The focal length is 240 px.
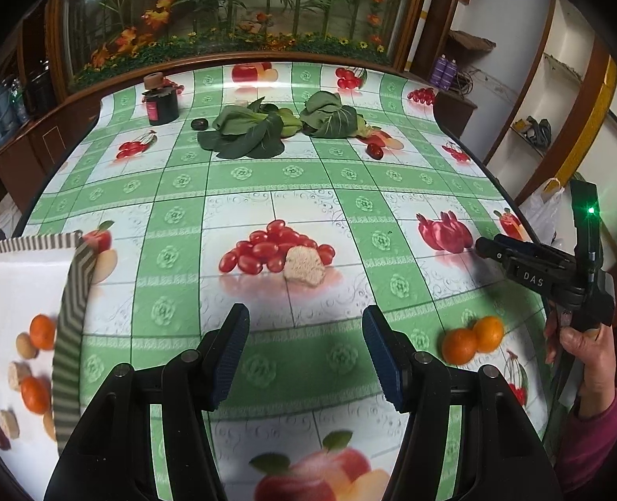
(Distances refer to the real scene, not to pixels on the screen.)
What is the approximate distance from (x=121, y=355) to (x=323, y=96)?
420 mm

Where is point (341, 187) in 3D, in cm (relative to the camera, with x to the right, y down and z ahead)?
(3.7, -7.1, 26.9)

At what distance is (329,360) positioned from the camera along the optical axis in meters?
0.159

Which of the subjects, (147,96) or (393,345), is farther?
(147,96)

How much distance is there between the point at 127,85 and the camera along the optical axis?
68.4 centimetres

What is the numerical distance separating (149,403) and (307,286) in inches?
5.70

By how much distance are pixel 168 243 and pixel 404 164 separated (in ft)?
1.079

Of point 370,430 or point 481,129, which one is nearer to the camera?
point 370,430

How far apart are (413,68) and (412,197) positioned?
1.521 meters

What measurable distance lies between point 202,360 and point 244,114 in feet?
0.982

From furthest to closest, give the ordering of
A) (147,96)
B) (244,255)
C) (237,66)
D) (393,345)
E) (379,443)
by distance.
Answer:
(237,66) > (147,96) > (244,255) > (379,443) > (393,345)

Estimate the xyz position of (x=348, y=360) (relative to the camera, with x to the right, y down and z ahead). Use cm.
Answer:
(2.9, 7.9, 16.1)

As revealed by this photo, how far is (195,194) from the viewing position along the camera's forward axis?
9.14 inches

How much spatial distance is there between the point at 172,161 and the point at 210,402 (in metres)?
0.293

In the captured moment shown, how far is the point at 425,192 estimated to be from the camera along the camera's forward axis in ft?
0.978

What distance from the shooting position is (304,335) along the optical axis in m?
0.168

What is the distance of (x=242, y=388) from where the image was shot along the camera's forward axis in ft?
0.454

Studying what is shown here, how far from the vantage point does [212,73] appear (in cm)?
36.1

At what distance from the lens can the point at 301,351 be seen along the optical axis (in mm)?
161

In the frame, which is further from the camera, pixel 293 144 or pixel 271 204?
pixel 293 144

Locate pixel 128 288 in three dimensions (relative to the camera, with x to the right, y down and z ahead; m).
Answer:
(-0.151, 0.031, 0.161)

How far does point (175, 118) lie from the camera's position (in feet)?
1.089

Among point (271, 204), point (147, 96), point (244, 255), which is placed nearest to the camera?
point (244, 255)
